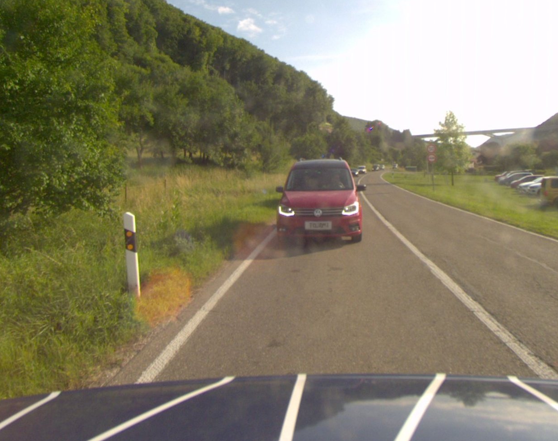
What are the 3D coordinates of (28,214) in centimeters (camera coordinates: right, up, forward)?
(-504, 16, 867)

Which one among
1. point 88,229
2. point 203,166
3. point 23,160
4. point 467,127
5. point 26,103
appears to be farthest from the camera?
point 467,127

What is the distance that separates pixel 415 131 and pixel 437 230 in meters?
17.7

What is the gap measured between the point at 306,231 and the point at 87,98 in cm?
497

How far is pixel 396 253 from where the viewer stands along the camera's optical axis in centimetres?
783

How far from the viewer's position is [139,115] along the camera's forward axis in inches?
1063

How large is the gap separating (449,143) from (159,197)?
32541 millimetres

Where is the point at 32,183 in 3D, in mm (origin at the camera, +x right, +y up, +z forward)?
(-4759, 761, 8245)

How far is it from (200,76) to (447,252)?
31487mm

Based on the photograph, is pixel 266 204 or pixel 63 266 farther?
pixel 266 204

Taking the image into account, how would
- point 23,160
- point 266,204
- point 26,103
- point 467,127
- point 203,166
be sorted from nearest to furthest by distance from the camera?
point 23,160
point 26,103
point 266,204
point 203,166
point 467,127

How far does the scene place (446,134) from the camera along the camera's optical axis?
41.6 m

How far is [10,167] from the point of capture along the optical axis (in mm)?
8878

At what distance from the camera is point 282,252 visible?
843 centimetres

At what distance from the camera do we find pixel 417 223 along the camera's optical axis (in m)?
12.0

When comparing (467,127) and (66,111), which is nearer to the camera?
(66,111)

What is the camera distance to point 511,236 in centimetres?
954

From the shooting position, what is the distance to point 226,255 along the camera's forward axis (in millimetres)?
7721

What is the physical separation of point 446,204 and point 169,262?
45.0ft

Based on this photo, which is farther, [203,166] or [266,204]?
[203,166]

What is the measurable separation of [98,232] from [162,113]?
896 inches

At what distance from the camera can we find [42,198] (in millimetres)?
8538

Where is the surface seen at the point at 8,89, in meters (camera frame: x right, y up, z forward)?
(-4.60, 2.25, 7.08)
